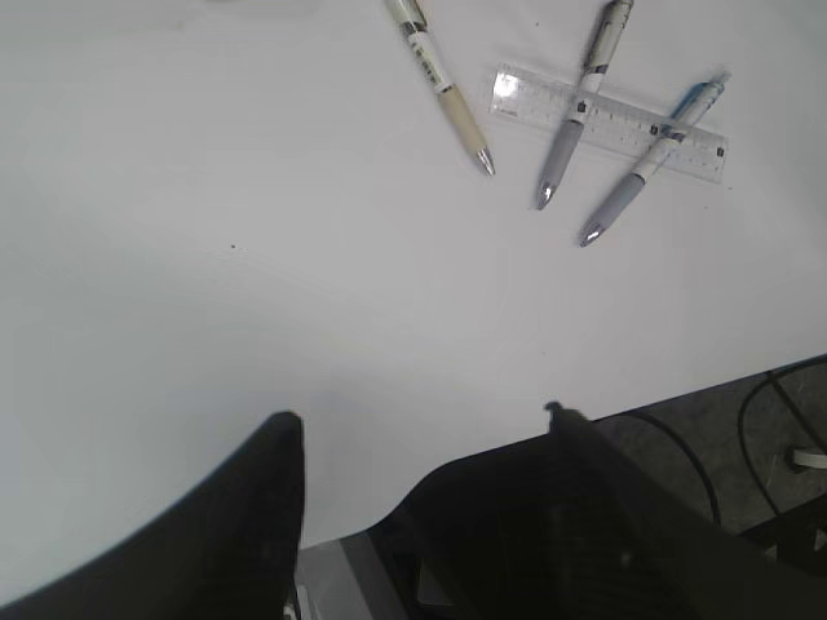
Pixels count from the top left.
What's the z-distance of the pen at [434, 70] from the camera? Answer in a sentence.
The pen at [434, 70] sits about 0.351 m away.
left or right to line up w/ the ruler at [526, 97]? Tell me briefly.
Hmm, right.
Distance the end effector must still advance to draw level with the ruler at [526, 97]? Answer in a sentence.
The ruler at [526, 97] is 0.289 m ahead.
